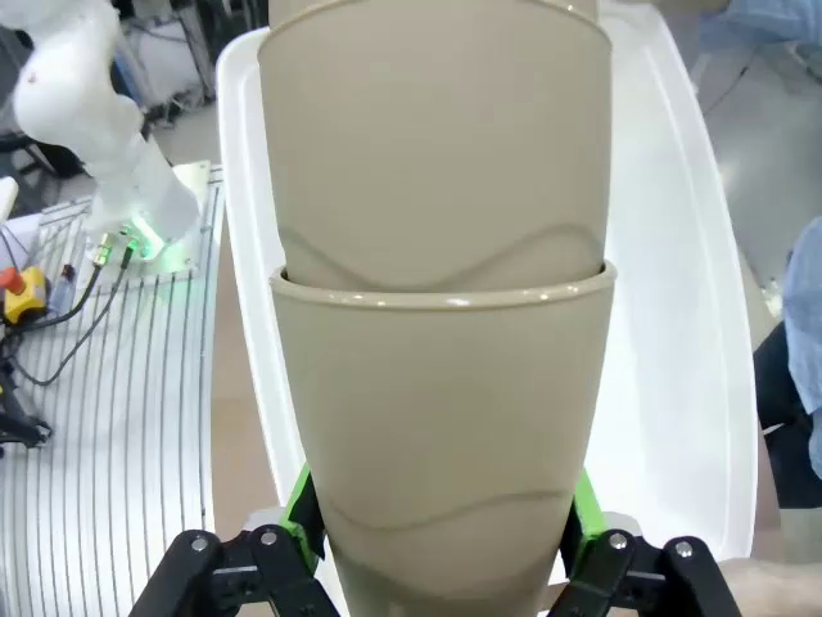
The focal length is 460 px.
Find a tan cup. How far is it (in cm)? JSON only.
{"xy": [443, 405], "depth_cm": 7.2}
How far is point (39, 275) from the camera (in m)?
0.607
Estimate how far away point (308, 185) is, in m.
0.067
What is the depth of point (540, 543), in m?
0.094
